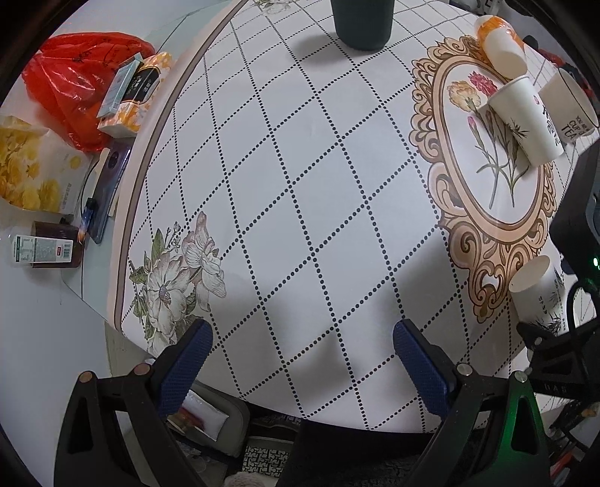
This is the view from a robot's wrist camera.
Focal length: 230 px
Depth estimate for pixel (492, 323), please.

0.156m.

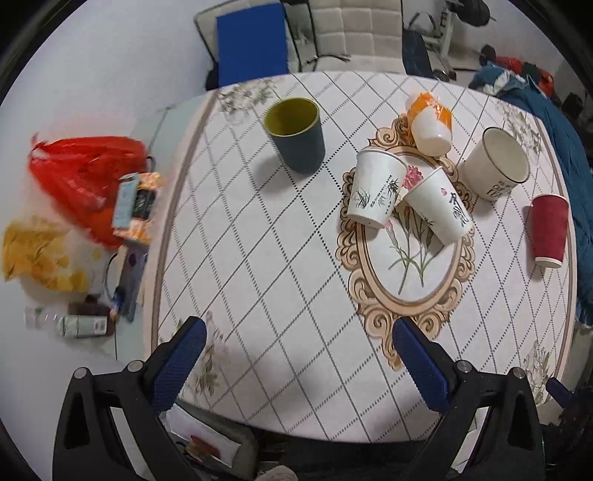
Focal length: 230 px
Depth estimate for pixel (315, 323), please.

0.296m.

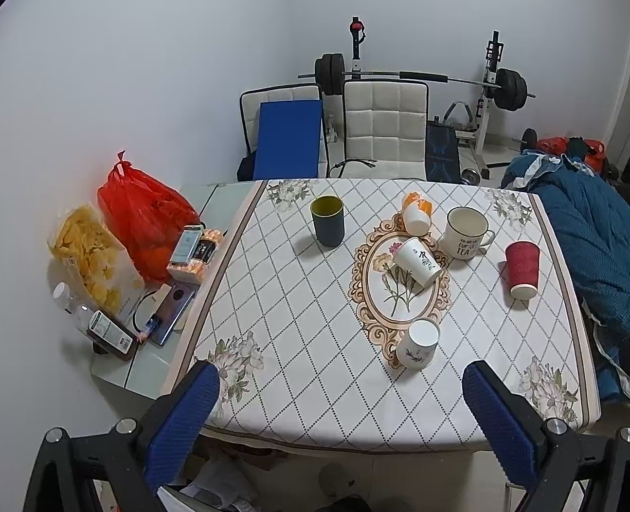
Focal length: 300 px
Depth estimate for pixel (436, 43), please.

1.681m.

